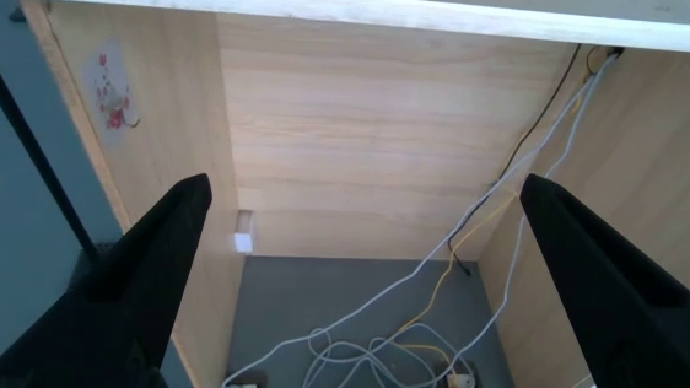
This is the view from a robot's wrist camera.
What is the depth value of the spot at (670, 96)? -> roughly 0.69 meters
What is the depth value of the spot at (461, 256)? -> roughly 1.31 meters
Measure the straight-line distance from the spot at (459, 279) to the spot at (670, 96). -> roughly 0.75 meters
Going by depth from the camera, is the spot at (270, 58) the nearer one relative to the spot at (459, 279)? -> yes
